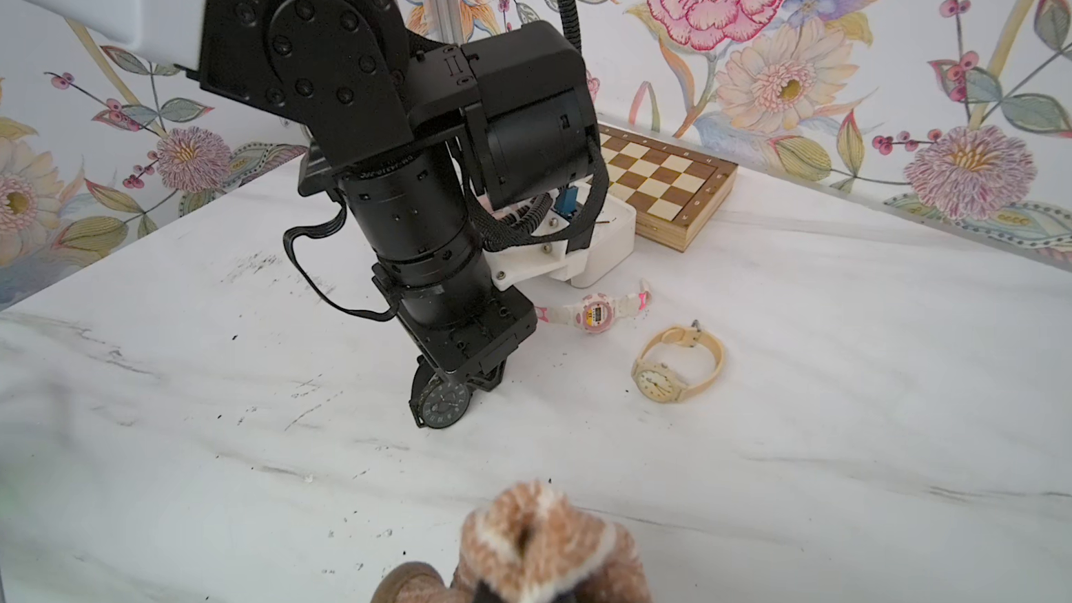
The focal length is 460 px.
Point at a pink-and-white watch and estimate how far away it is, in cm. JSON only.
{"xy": [595, 312], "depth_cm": 38.7}
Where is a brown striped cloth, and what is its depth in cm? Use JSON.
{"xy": [540, 550], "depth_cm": 8.1}
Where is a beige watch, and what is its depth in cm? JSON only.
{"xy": [659, 381], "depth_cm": 34.3}
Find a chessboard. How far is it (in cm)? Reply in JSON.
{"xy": [668, 180], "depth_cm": 48.7}
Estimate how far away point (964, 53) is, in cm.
40.8
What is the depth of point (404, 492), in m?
0.320
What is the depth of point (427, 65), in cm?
19.4
